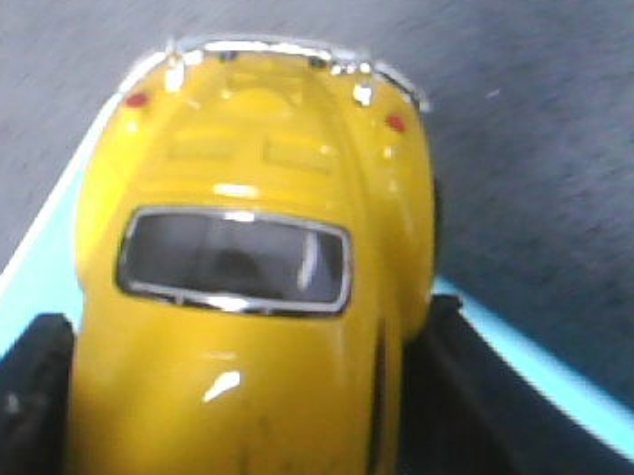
From the viewpoint of this photo, the yellow beetle @ (x=240, y=367) is 9.2 cm away.
The range from the camera to the point at (x=550, y=110) is 33.8 cm.
Of the point at (x=229, y=294) and the point at (x=501, y=245), the shallower in depth is the point at (x=229, y=294).
Measured from the camera, the point at (x=263, y=321) is 9.3 cm away.
